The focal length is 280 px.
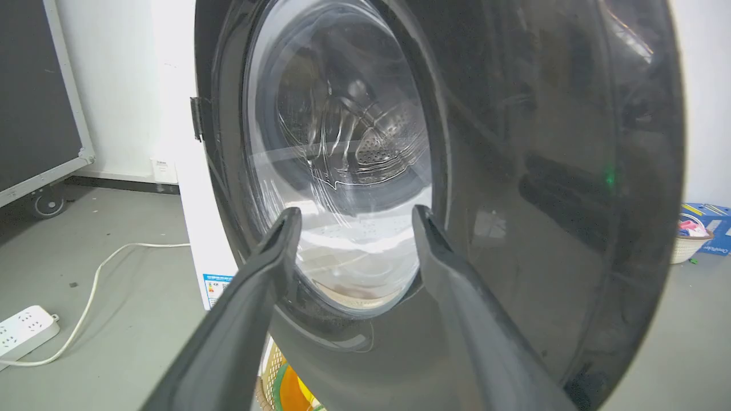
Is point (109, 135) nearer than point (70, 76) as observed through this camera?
No

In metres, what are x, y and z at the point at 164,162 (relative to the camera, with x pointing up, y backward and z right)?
(0.132, -1.015, -0.726)

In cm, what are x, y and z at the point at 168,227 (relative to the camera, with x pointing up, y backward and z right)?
(-9.7, -92.0, -64.5)

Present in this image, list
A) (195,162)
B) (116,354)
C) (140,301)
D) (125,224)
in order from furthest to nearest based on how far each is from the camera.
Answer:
(125,224)
(140,301)
(116,354)
(195,162)

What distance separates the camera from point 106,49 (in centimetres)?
84.9

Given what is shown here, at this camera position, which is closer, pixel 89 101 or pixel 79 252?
pixel 79 252

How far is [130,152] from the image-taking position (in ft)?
3.325

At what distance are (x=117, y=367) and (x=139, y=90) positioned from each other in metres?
0.843

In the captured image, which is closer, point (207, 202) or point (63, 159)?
point (207, 202)

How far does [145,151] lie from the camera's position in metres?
1.015

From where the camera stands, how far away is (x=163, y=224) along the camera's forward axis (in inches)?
36.52

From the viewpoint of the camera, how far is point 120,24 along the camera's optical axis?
81.8 centimetres

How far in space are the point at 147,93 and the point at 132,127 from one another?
0.486ft

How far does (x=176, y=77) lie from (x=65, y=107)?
0.842 m

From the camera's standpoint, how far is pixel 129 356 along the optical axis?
1.791ft

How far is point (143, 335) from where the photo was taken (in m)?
0.587

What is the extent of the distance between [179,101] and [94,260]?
2.233 ft

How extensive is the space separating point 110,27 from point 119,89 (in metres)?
0.189

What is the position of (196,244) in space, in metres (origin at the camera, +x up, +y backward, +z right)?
(-0.088, -0.534, -0.319)

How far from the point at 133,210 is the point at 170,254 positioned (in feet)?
1.076

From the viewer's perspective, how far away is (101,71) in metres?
0.878

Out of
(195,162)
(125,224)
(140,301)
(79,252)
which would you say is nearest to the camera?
(195,162)

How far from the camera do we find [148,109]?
3.092ft
